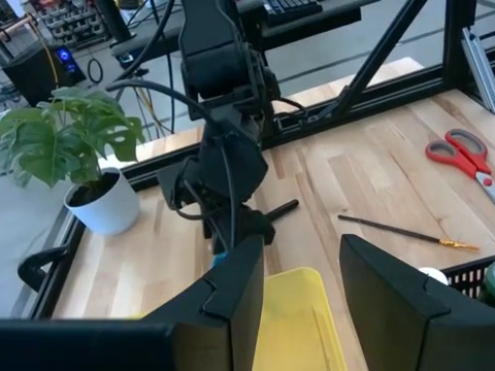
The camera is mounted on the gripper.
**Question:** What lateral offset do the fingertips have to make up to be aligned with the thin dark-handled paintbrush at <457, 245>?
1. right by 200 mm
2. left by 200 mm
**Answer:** 1

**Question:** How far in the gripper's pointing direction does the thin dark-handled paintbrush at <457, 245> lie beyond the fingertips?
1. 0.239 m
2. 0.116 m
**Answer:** 1

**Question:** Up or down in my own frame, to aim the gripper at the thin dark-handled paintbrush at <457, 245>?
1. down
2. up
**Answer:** 1

